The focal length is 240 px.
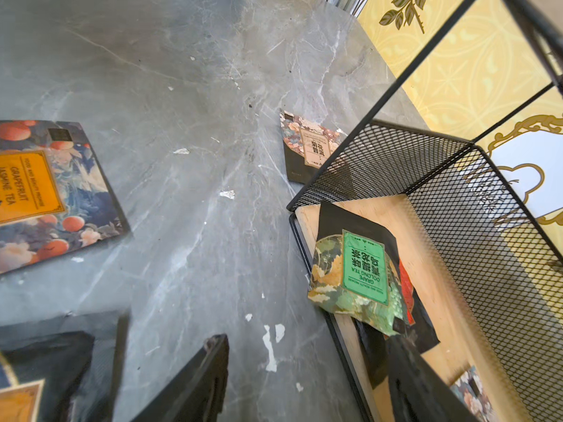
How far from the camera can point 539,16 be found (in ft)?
0.217

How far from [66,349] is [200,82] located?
20.2 centimetres

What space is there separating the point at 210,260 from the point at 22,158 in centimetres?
10.7

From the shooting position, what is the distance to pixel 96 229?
0.444 feet

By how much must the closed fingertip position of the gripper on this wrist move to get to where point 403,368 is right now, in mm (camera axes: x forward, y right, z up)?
(-21, 29, 4)

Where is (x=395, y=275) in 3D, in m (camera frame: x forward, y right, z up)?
(0.176, 0.089, -0.047)

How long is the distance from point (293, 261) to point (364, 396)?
9.1 centimetres

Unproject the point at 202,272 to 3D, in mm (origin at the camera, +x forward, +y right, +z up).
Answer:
(147, -46, -35)

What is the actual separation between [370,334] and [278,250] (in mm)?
81

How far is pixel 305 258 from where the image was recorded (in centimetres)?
17.9

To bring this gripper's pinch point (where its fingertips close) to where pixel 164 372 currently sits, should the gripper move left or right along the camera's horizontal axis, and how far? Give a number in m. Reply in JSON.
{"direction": "left", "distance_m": 0.065}

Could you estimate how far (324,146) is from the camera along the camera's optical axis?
10.32 inches

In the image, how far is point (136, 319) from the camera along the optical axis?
12.4 cm

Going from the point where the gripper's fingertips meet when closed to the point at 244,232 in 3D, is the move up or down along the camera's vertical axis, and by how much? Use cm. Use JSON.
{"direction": "up", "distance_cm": 3.7}

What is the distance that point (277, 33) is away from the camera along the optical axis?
13.61 inches

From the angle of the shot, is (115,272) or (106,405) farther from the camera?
(115,272)

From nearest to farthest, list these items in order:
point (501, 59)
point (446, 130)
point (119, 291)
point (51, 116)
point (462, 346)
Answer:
1. point (119, 291)
2. point (51, 116)
3. point (462, 346)
4. point (501, 59)
5. point (446, 130)

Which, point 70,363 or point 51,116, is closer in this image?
point 70,363

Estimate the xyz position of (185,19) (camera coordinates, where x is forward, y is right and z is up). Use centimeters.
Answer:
(26.2, -9.9, 18.8)

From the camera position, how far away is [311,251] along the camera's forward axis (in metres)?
0.174

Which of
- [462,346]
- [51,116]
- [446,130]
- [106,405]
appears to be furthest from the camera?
[446,130]

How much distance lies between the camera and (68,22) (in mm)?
195

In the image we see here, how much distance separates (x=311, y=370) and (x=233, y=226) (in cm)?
10.0

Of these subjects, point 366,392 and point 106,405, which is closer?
point 106,405

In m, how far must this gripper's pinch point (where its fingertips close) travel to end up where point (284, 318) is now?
0.062

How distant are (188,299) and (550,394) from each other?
1.006ft

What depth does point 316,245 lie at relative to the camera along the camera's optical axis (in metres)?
0.168
